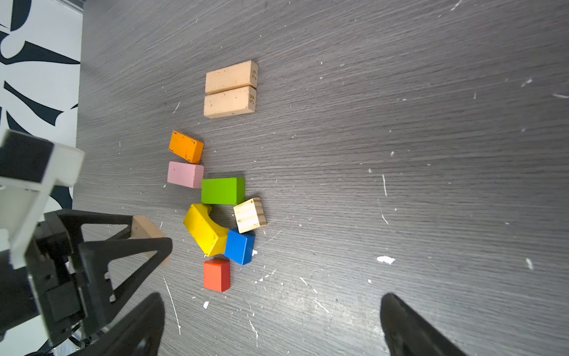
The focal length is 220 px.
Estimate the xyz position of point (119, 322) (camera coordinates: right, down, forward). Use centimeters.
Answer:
(-5.3, 4.3, 7.0)

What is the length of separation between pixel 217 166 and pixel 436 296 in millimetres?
251

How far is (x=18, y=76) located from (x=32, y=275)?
0.648 meters

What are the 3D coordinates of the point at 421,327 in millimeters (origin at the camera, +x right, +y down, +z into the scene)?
(43, 44, 73)

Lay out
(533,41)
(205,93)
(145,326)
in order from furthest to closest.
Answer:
(205,93) > (533,41) > (145,326)

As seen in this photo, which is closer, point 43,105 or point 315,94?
point 315,94

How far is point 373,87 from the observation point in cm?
19.6

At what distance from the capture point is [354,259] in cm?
19.7

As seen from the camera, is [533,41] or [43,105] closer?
[533,41]

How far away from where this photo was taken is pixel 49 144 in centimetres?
15.9

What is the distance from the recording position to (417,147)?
178mm

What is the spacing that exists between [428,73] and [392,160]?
67 mm

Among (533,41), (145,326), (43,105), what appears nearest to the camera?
(145,326)

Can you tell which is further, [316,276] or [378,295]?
[316,276]

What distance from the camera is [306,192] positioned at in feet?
0.731

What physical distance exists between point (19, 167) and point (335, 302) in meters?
0.263

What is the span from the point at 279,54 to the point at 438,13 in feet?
0.470

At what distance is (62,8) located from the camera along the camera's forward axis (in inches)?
22.31

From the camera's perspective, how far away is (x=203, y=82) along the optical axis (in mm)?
309

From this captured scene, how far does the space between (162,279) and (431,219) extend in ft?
1.189

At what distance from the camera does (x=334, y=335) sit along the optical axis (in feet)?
0.663

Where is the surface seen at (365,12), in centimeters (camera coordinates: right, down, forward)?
(7.2, -13.9, 20.2)

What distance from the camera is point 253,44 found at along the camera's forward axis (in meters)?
0.266
